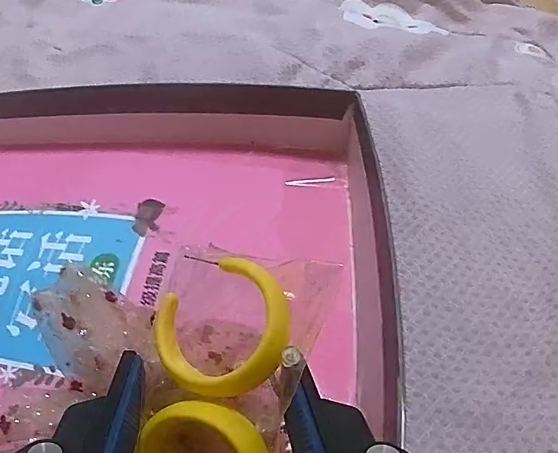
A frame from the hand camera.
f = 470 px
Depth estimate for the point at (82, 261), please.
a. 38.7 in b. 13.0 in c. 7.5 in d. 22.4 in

c.

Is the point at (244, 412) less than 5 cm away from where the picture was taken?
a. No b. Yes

a.

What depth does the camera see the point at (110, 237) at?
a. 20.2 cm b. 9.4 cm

a.

